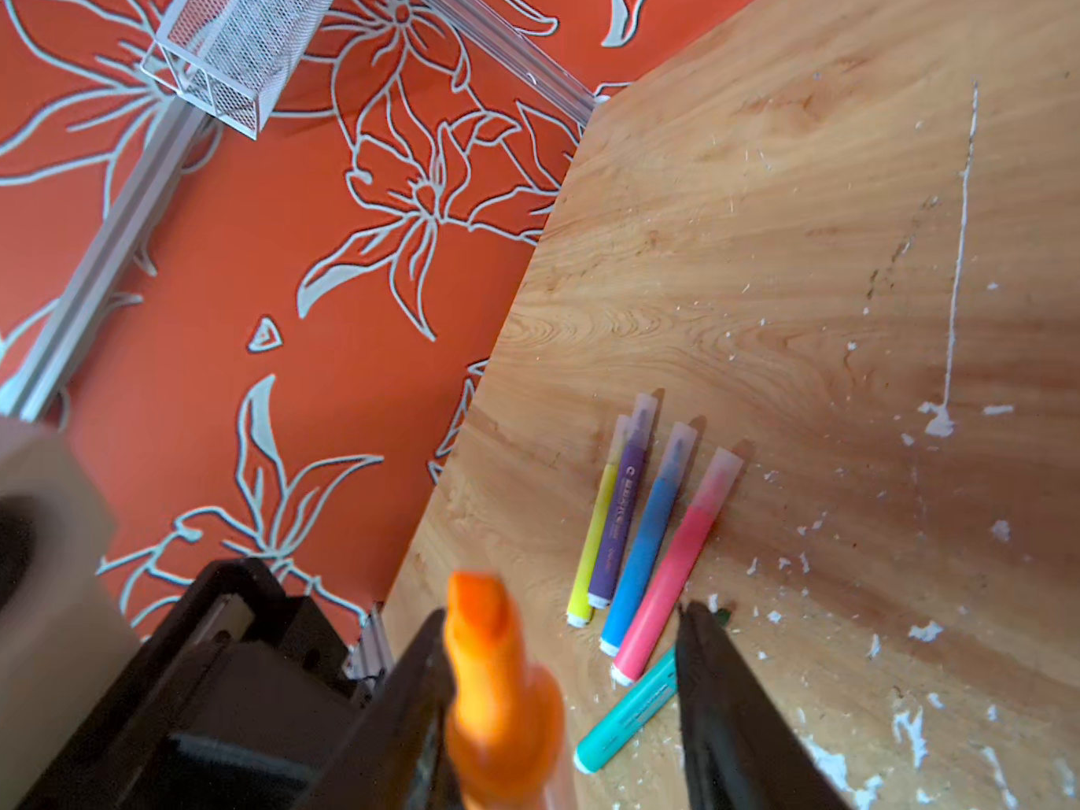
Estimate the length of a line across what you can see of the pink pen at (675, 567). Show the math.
Actual size ≈ 13.3 cm
Opposite edges: (620, 682), (731, 452)
Size in pixels = sqrt((731 - 620)^2 + (682 - 452)^2) = 255 px
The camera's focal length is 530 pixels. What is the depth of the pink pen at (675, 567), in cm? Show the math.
Depth = focal length * actual size / size in pixels = 530 * 13.3 / 255 = 27.6 cm
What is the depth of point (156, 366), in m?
0.590
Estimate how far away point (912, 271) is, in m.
0.260
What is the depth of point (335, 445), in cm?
67.6
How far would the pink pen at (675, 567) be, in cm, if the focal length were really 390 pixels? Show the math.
Depth = focal length * actual size / size in pixels = 390 * 13.3 / 255 = 20.3 cm
